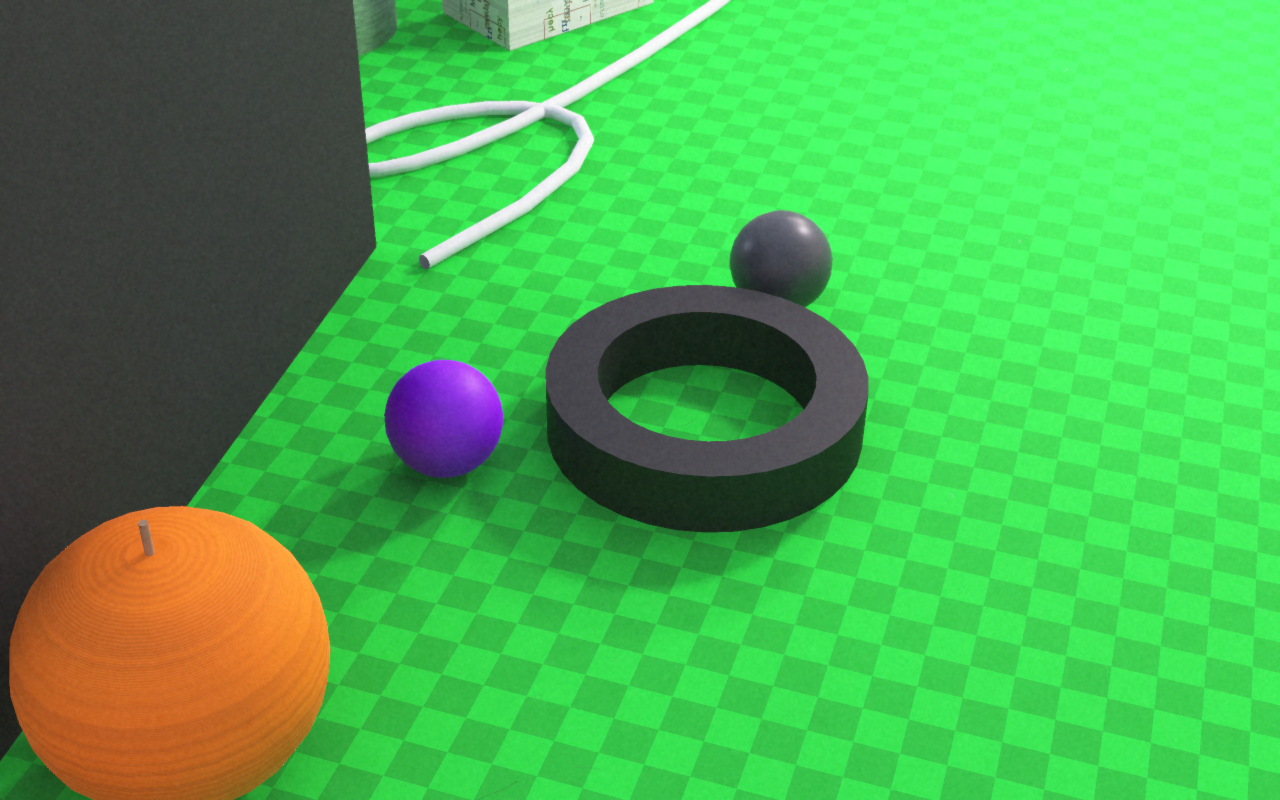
**Question:** open gripper how much for the roll of tape? (in cm) No need to be exact.
**Answer:** 11 centimetres

**Question:** Could you estimate how far the roll of tape is from the camera? (in cm) No need to be exact.
**Answer:** 53 centimetres.

**Question:** narrower than 5 centimetres, the ball located at (782, 257)? (yes/no)
**Answer:** yes

**Question:** How far is the ball located at (782, 257) from where the picture was taken? (in cm) No need to be exact.
**Answer:** Depth: 62 centimetres.

